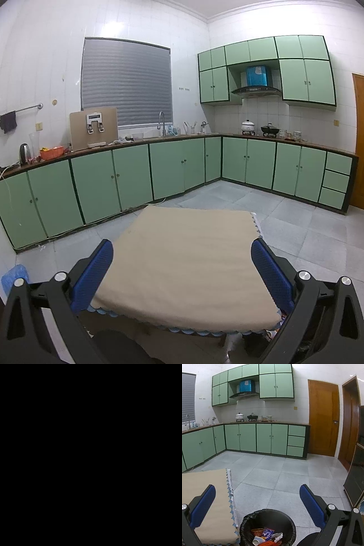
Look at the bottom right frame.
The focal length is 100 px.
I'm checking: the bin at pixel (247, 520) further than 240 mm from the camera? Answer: Yes
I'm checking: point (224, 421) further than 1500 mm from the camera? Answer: Yes
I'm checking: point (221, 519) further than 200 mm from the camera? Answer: Yes
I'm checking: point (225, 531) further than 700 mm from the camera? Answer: No
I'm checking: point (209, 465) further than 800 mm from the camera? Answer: Yes
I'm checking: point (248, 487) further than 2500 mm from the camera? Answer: No
